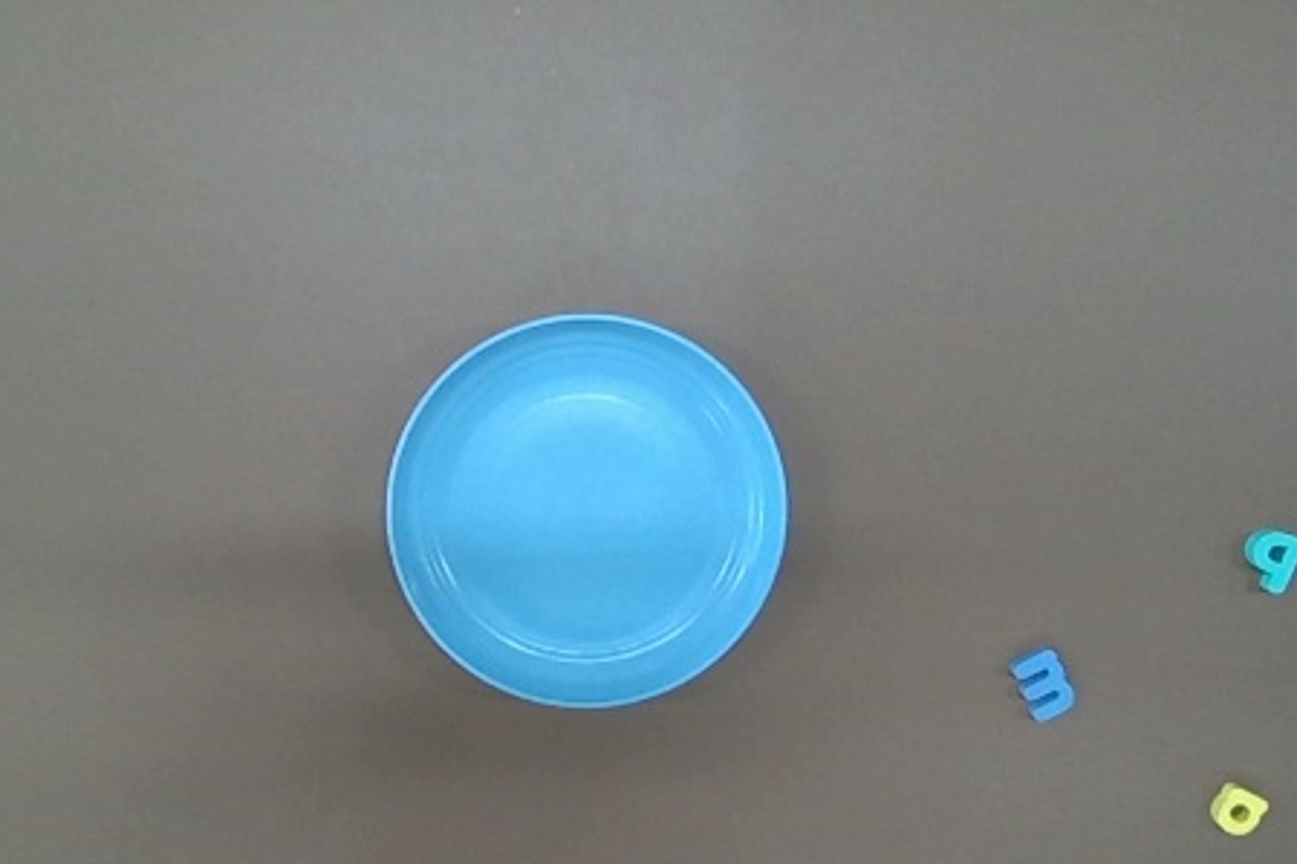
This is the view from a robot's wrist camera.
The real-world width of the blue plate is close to 19.6 cm.
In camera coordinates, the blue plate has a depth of 56.8 cm.
